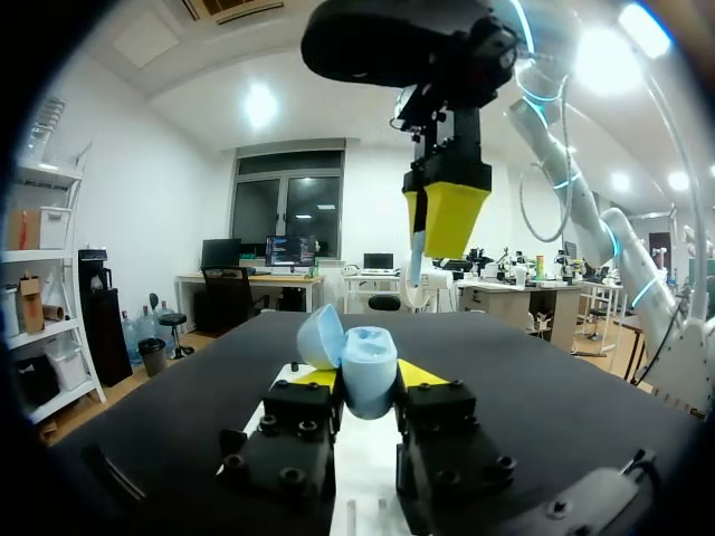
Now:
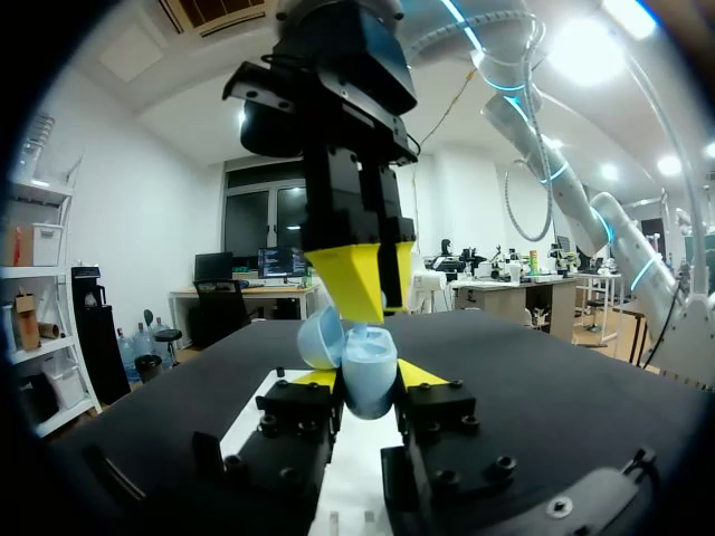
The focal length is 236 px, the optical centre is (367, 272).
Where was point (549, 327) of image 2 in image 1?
[550, 333]
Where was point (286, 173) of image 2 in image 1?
[299, 162]
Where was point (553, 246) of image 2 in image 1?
[560, 252]
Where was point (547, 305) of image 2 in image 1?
[551, 310]
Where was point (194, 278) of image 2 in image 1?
[201, 263]
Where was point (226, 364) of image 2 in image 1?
[237, 355]
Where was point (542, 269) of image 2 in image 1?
[547, 274]
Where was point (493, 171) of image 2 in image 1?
[505, 172]
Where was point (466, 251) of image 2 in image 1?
[474, 251]
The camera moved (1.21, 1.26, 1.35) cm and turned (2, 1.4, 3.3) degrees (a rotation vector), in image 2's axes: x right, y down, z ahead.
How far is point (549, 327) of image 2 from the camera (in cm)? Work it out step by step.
In image 1: (550, 333)
Lens distortion: too large to triangulate
Depth by eye ≈ 132.5 cm
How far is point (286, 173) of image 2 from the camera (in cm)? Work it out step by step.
In image 1: (299, 162)
Lens distortion: too large to triangulate
Depth by eye ≈ 275.9 cm
